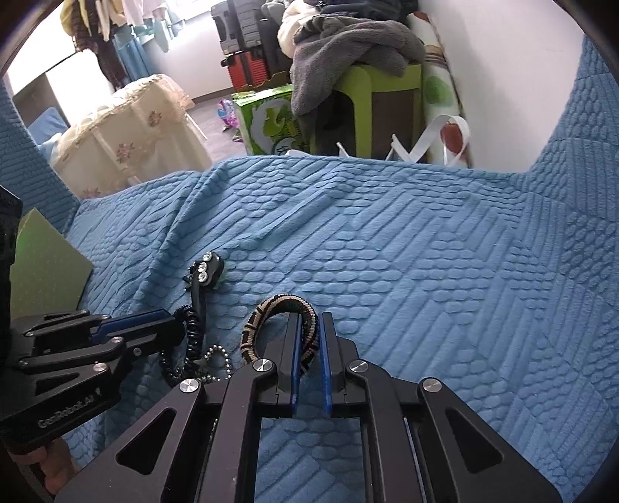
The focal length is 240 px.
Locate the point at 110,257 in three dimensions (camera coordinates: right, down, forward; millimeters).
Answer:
(-220, -1, 198)

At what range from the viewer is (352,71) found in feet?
1.187

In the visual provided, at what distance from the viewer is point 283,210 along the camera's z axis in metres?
0.191

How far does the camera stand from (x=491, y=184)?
0.615 feet

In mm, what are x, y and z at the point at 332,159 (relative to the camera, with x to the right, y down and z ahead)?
(24, -97, 220)

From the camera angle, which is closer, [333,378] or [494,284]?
[333,378]

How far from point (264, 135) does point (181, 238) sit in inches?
23.03

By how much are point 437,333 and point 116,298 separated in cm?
26.0

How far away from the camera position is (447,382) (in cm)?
10.9

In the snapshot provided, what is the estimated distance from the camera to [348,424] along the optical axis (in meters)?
0.106

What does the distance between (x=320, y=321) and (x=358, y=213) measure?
0.329 ft

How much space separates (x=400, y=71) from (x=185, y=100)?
669 mm

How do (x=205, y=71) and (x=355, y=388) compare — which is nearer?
(x=355, y=388)

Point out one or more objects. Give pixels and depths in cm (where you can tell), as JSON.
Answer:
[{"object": "blue quilted cover", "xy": [406, 248], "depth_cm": 16.2}, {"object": "woven bangle", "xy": [279, 325]}]

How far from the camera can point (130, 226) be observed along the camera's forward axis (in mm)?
218

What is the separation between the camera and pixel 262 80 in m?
1.152

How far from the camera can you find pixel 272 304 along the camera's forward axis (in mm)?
132

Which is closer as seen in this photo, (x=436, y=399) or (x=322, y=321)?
(x=436, y=399)
